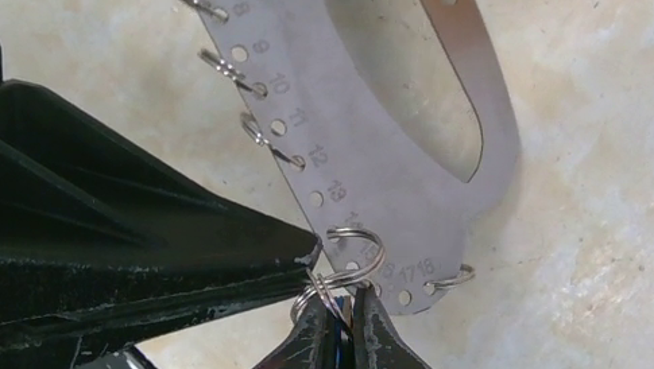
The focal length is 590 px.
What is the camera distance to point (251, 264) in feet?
0.410

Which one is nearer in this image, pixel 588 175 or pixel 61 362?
pixel 61 362

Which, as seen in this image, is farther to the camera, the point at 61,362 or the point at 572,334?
the point at 572,334

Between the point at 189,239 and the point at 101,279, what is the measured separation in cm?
2.3

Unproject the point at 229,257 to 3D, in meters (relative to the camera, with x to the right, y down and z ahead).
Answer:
(-0.020, 0.016, 0.123)

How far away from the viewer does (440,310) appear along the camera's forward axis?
0.192m

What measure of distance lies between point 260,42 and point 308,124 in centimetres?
2.5

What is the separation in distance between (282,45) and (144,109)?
0.255 feet

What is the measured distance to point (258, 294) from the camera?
12.9cm

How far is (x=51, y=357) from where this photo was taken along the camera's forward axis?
0.108m

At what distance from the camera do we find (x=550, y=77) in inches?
7.01

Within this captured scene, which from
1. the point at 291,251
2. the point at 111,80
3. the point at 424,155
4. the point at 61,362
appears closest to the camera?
the point at 61,362

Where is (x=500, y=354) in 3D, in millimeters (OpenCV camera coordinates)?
(58, 57, 188)

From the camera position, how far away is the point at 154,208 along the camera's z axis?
13.5 cm

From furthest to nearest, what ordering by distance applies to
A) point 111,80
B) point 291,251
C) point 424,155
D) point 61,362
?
point 111,80 > point 424,155 > point 291,251 > point 61,362

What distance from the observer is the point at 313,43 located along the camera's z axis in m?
0.161

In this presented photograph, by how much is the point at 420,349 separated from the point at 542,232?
57mm

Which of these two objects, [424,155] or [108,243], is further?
[424,155]

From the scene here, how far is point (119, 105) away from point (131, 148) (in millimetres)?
85

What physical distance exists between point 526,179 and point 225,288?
0.106 meters

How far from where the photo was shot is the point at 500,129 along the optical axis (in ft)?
0.599

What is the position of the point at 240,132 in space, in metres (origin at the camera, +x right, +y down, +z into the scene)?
(-0.029, -0.018, 0.206)

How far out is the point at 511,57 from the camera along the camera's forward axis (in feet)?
0.593
